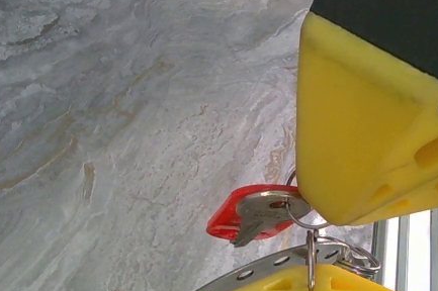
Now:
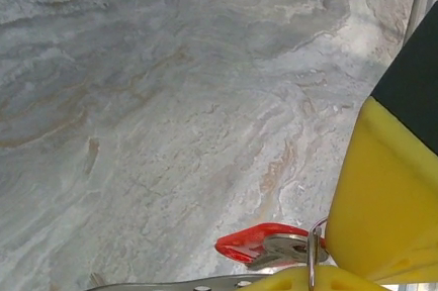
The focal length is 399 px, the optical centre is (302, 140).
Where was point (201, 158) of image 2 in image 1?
[199, 160]
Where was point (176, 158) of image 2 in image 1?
[173, 165]
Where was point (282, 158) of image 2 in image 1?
[283, 144]
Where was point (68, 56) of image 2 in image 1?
[48, 88]
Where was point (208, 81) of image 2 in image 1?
[193, 83]
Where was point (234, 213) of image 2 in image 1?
hidden
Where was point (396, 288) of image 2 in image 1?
[427, 253]
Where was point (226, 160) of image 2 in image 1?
[224, 157]
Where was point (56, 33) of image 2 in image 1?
[32, 69]
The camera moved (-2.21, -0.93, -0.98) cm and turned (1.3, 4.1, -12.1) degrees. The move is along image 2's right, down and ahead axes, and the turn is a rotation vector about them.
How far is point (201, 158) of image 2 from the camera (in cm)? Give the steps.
Same point in image 1: (199, 160)
Lens distortion: small
Without the rotation = (199, 160) rotated by (-1.3, -4.1, 12.1) degrees = (165, 144)
Parallax in x = 165 - 201 = -36 px
Pixels from centre = 165 - 302 = -137 px
Depth = (focal length * move right - pixels from centre * move ahead) / parallax = (399 * (-2.21) - (-137) * (-0.98)) / (-36) = (-881.79 - 134.26) / (-36) = -1016.05 / (-36) = 28.2 cm
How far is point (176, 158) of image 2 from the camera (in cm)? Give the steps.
Same point in image 1: (173, 165)
Lens distortion: small
Without the rotation = (173, 165) rotated by (-1.3, -4.1, 12.1) degrees = (137, 143)
Parallax in x = 137 - 176 = -39 px
Pixels from centre = 137 - 302 = -165 px
Depth = (focal length * move right - pixels from centre * move ahead) / parallax = (399 * (-2.21) - (-165) * (-0.98)) / (-39) = (-881.79 - 161.7) / (-39) = -1043.49 / (-39) = 26.8 cm
